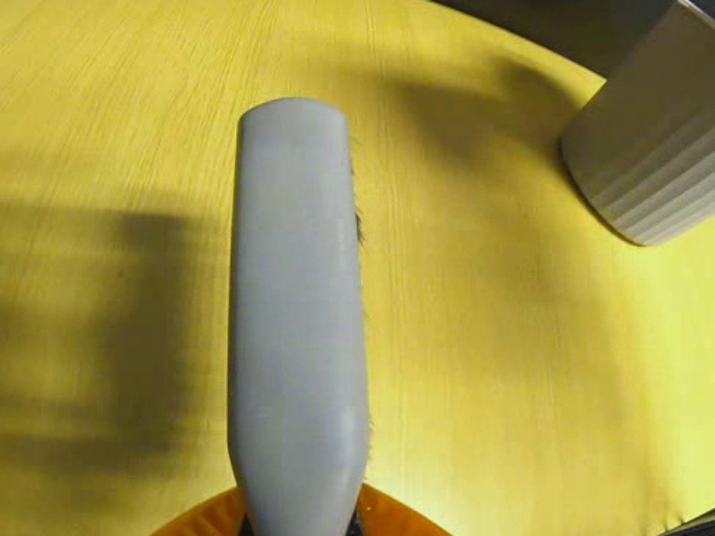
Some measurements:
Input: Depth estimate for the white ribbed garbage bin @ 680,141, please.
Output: I'd say 13.4 inches.
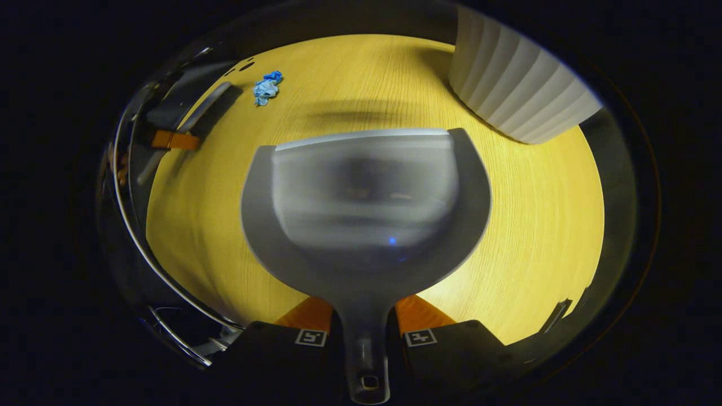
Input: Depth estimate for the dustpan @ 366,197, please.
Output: I'd say 5.6 inches.
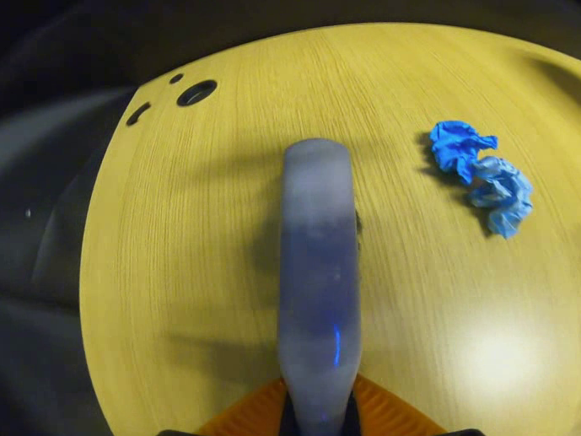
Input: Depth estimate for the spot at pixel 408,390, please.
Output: I'd say 4.7 inches.
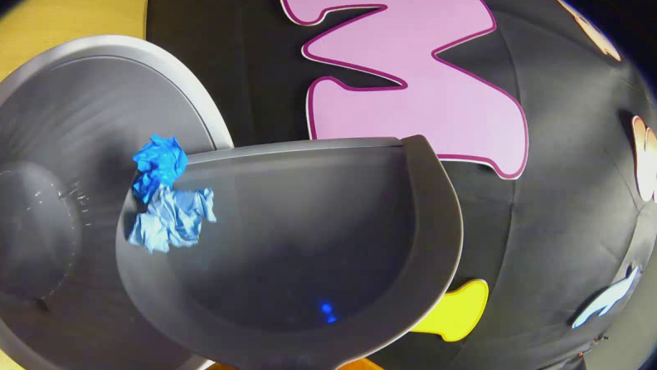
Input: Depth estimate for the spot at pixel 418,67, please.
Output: I'd say 11.8 inches.
